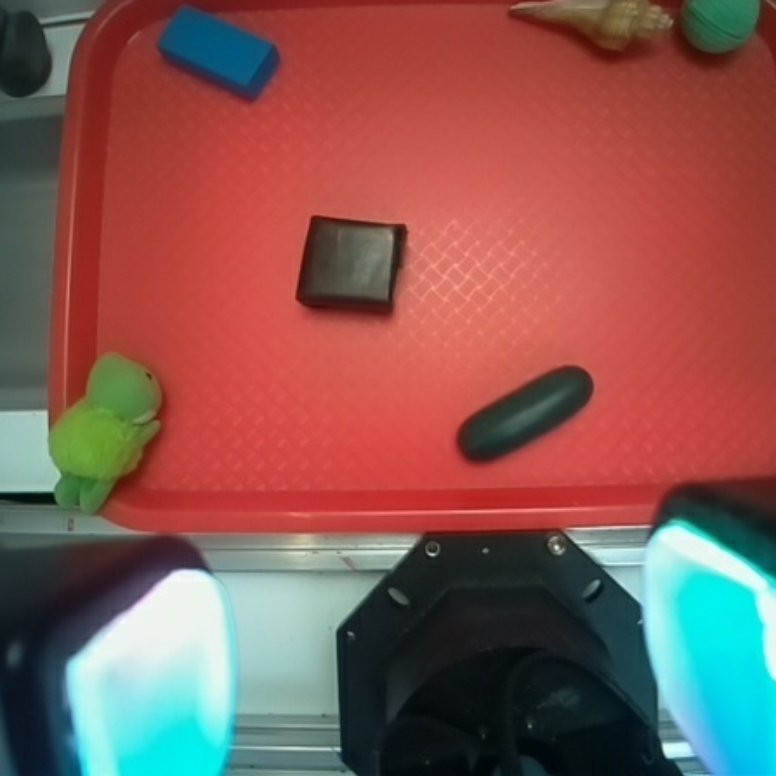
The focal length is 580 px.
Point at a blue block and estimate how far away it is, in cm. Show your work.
Position in the image: (217, 49)
Edge pixels: (205, 79), (232, 25)
Apparent size = √((232 - 205)² + (79 - 25)²) = 60 px
Physical size ≈ 3.3 cm
Distance = focal length · physical size / apparent size = 580 · 3.3 / 60 = 31.9 cm
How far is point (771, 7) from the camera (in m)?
0.303
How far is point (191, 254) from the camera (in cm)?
29.7
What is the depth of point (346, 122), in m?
0.305
